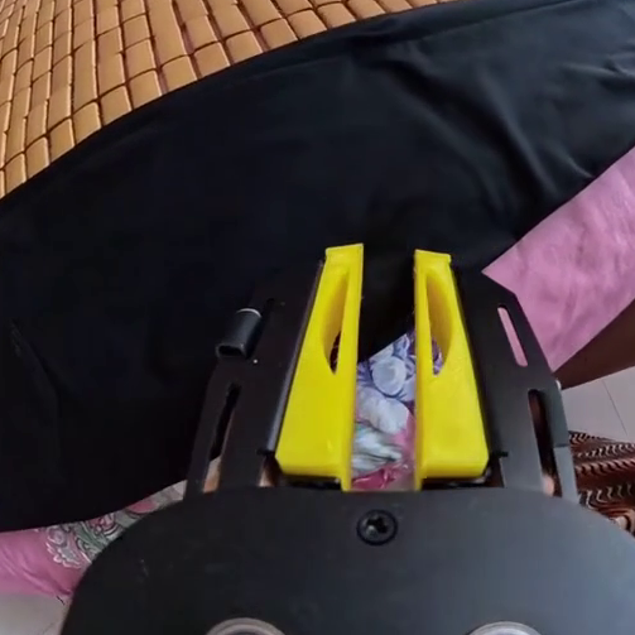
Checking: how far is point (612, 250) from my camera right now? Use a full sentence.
Point (612, 250) lies at roughly 7.2 inches from the camera.

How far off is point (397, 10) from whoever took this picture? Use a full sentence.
Point (397, 10) lies at roughly 7.7 inches from the camera.

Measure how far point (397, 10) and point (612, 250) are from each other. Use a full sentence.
Measured point to point, point (397, 10) and point (612, 250) are 9.5 inches apart.

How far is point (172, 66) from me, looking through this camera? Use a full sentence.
In camera coordinates, point (172, 66) has a depth of 7.9 inches.

